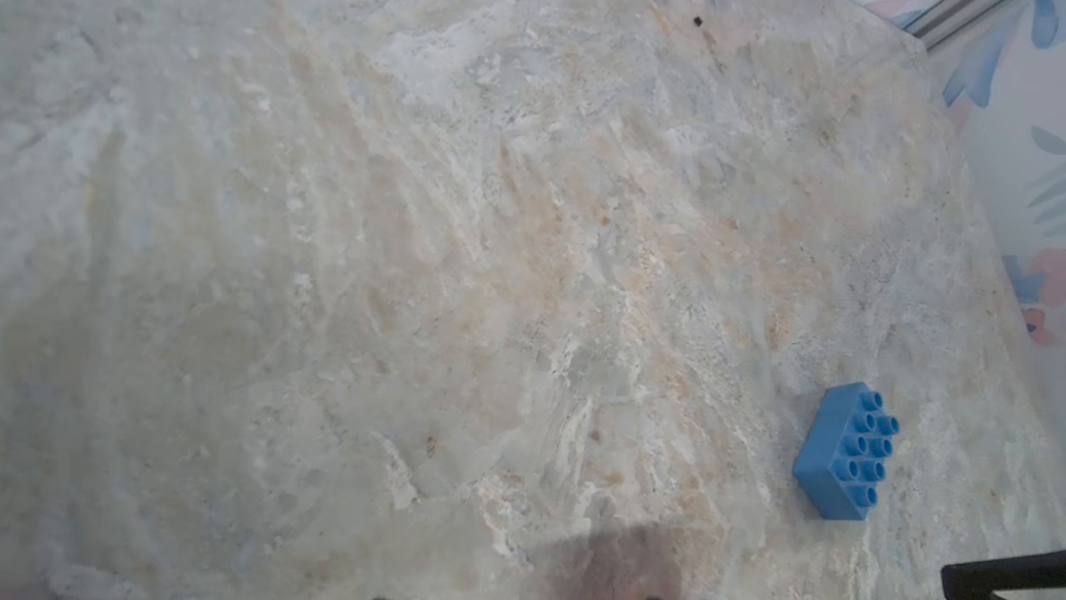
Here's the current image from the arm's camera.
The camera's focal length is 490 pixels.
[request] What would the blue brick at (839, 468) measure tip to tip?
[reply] About 6.8 centimeters.
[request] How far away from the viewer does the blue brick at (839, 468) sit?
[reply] About 23.5 centimeters.
